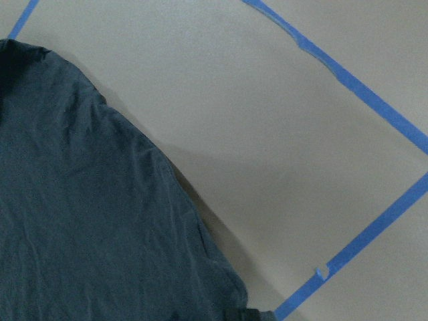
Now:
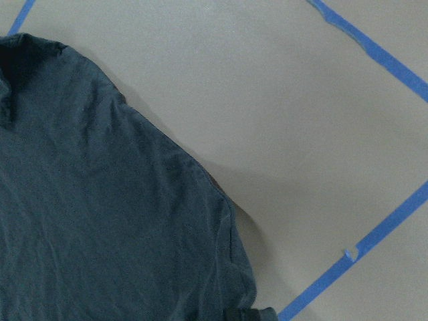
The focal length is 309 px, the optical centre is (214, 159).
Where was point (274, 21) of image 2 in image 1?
[251, 46]
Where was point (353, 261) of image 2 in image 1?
[324, 279]
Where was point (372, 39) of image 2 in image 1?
[342, 66]
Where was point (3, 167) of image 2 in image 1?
out of view
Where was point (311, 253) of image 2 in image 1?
[284, 271]
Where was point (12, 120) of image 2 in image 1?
out of view
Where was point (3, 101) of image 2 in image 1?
out of view
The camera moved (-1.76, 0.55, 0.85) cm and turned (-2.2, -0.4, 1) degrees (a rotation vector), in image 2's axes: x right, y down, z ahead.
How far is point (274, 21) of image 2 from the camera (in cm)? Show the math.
Same point in image 1: (251, 46)
Lens distortion: small
Corrected for the turn = (251, 46) rotated by (2.2, 0.4, -1) degrees = (252, 32)
Shift in x = 252 − 274 = -22 px
Pixels from centre = 252 − 214 = 38 px
Depth = (focal length × move right − pixels from centre × move ahead) ÷ shift = (309 × (-1.76) − 38 × 0.85) ÷ (-22) = (-543.84 − 32.3) ÷ (-22) = -576.14 ÷ (-22) = 26.2 cm
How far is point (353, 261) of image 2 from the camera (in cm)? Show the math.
Same point in image 1: (324, 279)
Lens distortion: small
Corrected for the turn = (324, 279) rotated by (2.2, 0.4, -1) degrees = (327, 264)
Shift in x = 327 − 353 = -26 px
Pixels from centre = 327 − 214 = 113 px
Depth = (focal length × move right − pixels from centre × move ahead) ÷ shift = (309 × (-1.76) − 113 × 0.85) ÷ (-26) = (-543.84 − 96.05) ÷ (-26) = -639.89 ÷ (-26) = 24.6 cm
